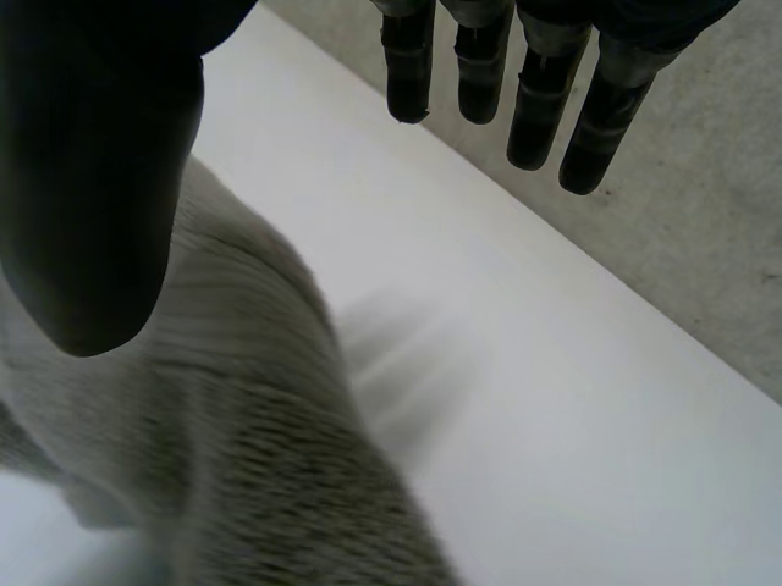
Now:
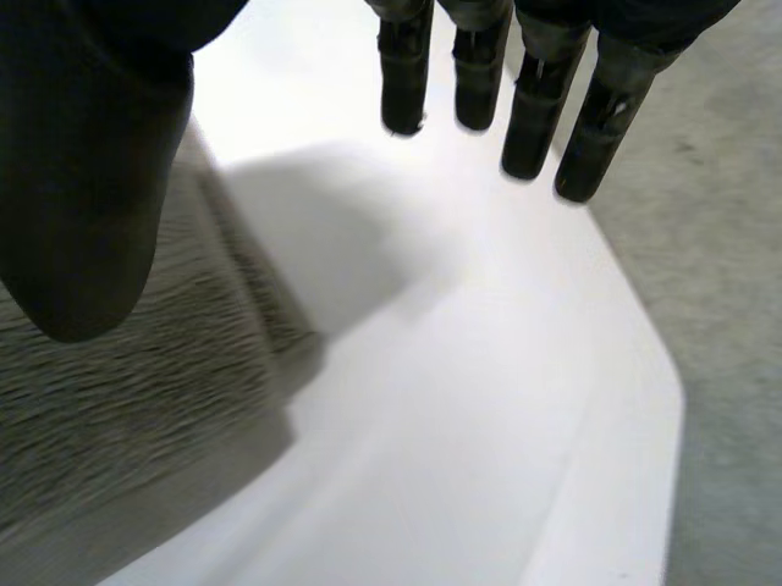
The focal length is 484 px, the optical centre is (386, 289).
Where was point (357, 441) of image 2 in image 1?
out of view
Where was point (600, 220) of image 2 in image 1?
[717, 350]
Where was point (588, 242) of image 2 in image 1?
[720, 375]
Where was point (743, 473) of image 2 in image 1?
out of view
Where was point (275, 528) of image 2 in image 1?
out of view
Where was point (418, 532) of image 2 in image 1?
out of view
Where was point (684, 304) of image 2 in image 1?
out of view
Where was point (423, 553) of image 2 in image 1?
out of view
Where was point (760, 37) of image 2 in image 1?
out of view
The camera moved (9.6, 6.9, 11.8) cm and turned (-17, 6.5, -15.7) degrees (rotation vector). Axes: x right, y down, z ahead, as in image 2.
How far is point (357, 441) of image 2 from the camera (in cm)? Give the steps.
Match in image 1: out of view, so can't triangulate
Depth ≈ 19.3 cm
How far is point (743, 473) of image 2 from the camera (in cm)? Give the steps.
Match in image 1: out of view, so can't triangulate
Depth ≈ 54.6 cm
